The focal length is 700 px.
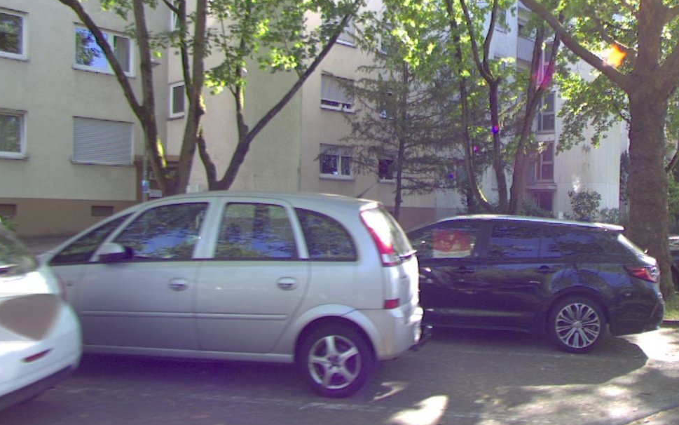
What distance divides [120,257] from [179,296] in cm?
79

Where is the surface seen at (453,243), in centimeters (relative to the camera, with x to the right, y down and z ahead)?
(132, 34, 795)

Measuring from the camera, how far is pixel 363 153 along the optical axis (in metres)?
30.0

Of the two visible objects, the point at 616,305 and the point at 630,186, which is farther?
the point at 630,186

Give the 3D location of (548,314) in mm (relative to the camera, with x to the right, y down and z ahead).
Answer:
(2369, 1108, 7678)

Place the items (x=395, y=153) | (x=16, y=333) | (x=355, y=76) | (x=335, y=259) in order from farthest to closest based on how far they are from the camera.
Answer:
(x=395, y=153), (x=355, y=76), (x=335, y=259), (x=16, y=333)

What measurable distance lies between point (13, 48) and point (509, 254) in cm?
1819

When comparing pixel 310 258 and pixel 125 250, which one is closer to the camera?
pixel 310 258

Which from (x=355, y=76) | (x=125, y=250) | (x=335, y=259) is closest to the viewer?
(x=335, y=259)

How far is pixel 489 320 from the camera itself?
25.4 ft

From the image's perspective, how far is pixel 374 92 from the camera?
27.8 m

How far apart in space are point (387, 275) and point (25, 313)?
2645 millimetres

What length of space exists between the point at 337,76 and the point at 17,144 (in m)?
11.2

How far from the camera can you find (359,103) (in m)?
29.8

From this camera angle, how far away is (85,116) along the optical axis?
22.3m

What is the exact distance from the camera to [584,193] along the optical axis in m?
34.2

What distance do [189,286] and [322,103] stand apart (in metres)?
23.3

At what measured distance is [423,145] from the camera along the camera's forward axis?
1122 inches

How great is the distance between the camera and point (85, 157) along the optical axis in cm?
2228

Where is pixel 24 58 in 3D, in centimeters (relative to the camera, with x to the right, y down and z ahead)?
(-904, -427, 2102)

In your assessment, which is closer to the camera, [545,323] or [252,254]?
[252,254]

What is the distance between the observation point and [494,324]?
760 cm

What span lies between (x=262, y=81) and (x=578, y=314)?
1564 cm
